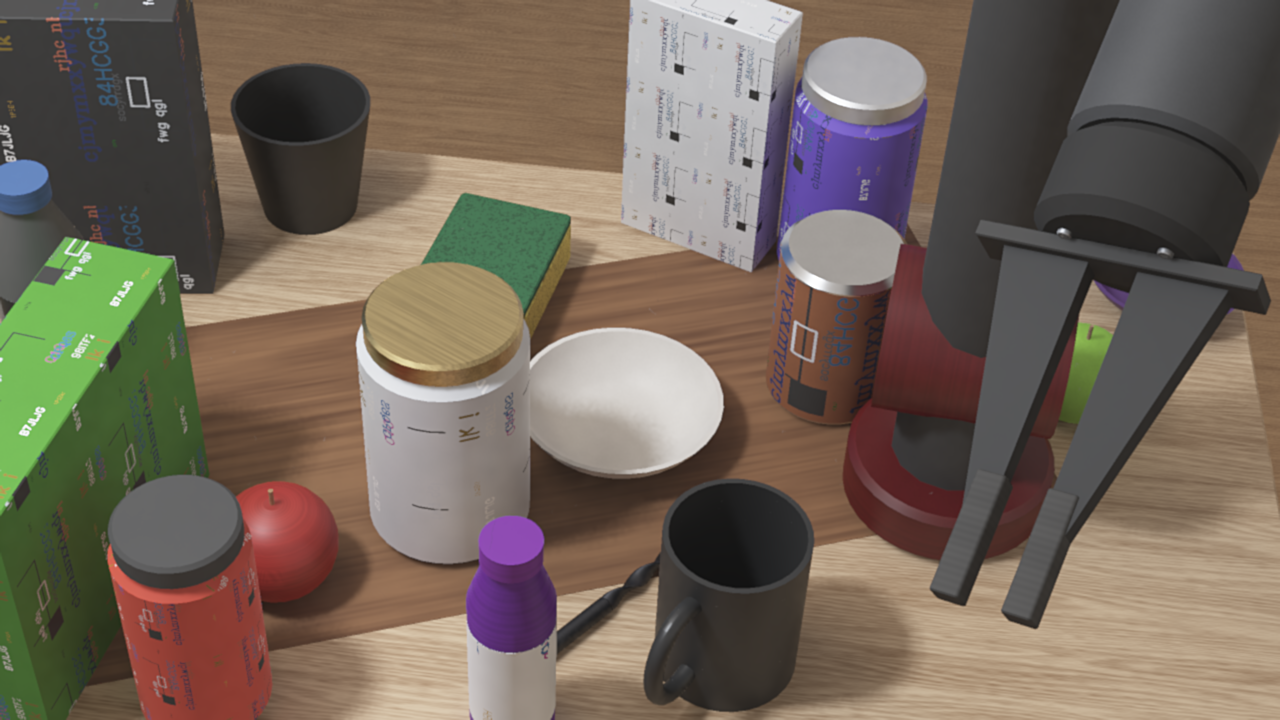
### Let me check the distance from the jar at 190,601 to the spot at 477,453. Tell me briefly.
That's roughly 17.6cm.

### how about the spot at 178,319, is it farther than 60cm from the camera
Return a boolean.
true

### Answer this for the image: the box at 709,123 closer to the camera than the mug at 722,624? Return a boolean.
false

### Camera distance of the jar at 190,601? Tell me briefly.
Looks like 89.4cm.

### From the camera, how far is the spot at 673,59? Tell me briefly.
Approximately 117.5cm.

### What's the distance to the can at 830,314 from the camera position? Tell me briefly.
About 109.1cm.

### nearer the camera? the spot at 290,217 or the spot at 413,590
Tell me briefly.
The spot at 413,590, it seems.

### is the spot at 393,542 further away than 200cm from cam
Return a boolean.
false

